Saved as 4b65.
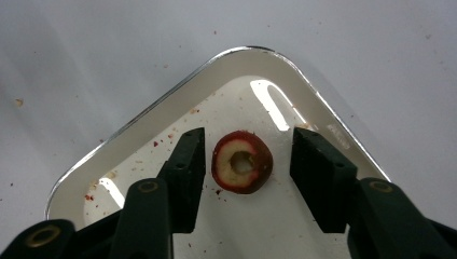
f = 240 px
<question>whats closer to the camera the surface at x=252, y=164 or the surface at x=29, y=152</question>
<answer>the surface at x=252, y=164</answer>
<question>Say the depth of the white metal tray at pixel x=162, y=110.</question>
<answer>approximately 12.2 centimetres</answer>
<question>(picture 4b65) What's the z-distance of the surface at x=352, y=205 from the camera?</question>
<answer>approximately 6.7 centimetres</answer>
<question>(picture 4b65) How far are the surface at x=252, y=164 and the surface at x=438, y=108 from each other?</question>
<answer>approximately 9.6 centimetres</answer>
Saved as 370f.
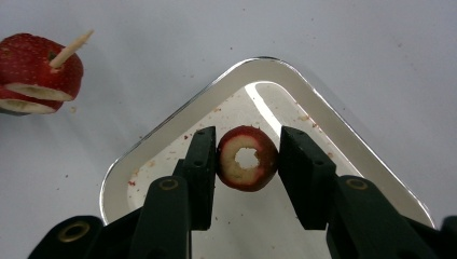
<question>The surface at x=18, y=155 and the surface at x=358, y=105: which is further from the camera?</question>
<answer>the surface at x=18, y=155</answer>
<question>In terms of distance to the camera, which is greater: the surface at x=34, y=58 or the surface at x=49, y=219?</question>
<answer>the surface at x=49, y=219</answer>
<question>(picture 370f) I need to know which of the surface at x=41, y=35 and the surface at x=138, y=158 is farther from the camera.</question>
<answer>the surface at x=41, y=35</answer>
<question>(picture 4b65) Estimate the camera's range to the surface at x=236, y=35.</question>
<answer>approximately 13.3 centimetres</answer>
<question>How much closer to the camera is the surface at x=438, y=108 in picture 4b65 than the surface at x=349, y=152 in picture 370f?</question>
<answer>2.3 centimetres</answer>
